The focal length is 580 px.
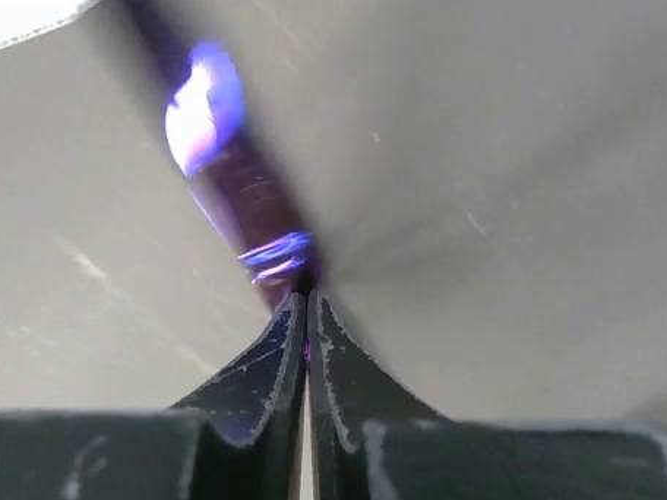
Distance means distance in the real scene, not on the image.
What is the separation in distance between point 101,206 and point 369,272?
0.074m

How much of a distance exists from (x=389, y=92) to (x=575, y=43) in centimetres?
4.1

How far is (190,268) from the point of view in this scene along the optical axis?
0.521ft

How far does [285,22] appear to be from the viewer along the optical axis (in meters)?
0.125

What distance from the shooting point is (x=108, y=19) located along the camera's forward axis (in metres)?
0.129

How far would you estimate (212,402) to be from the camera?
0.079m

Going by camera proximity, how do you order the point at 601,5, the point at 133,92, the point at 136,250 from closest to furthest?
the point at 601,5
the point at 133,92
the point at 136,250

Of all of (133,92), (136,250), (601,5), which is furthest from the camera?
(136,250)

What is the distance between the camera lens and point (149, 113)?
0.138 meters

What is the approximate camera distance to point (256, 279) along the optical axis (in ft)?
0.519

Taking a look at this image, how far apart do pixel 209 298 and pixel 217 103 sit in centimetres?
5.7

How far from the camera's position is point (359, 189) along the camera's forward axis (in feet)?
0.466

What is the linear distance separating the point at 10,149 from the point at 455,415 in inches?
5.72

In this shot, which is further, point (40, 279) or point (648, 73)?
point (40, 279)

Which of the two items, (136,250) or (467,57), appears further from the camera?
(136,250)

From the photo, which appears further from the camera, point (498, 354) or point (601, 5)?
point (498, 354)

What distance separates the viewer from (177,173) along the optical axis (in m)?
0.145

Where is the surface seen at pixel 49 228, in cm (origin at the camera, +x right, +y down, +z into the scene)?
(-8.0, -0.6, 15.8)

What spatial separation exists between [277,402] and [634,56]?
0.338 feet

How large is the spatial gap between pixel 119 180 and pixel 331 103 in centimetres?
6.0

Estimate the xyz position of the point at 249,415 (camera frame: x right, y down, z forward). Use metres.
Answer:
(-0.011, 0.021, 0.074)

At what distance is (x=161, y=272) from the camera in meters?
0.161

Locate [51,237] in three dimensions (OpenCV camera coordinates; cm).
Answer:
(-8.0, -0.4, 15.9)
